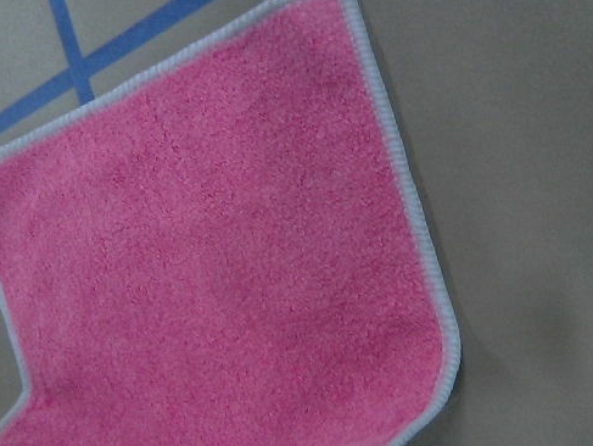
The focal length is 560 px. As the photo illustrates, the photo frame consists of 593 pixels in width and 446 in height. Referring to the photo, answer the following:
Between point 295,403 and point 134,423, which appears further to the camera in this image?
point 134,423

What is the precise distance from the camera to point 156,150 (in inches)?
10.30

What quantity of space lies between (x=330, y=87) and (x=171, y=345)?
0.14m

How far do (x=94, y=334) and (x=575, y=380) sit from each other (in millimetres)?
224

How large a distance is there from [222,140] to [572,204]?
0.463ft

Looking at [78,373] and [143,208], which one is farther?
[78,373]

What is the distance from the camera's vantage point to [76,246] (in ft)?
0.96

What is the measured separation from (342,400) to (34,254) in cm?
18.7

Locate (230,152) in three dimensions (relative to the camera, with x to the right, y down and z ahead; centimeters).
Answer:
(-2.8, -3.0, 24.2)

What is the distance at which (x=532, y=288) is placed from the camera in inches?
7.44

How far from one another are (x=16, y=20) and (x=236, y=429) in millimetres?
235

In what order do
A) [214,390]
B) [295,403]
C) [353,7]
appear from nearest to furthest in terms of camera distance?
[353,7] → [295,403] → [214,390]

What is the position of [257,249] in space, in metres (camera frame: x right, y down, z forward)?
(-0.016, 0.011, 0.239)

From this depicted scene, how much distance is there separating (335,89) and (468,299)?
0.09 meters

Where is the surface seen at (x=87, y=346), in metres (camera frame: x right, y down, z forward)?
(-0.107, 0.064, 0.294)

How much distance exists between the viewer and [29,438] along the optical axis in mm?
310

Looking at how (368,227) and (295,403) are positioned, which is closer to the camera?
(368,227)

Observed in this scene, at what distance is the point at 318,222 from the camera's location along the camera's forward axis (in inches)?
8.83

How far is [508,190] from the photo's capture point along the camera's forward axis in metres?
0.19

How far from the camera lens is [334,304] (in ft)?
0.73

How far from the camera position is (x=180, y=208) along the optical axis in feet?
0.84

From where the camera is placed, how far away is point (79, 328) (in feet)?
0.97

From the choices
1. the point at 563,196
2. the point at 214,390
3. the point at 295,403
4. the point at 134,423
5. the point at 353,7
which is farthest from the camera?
the point at 134,423
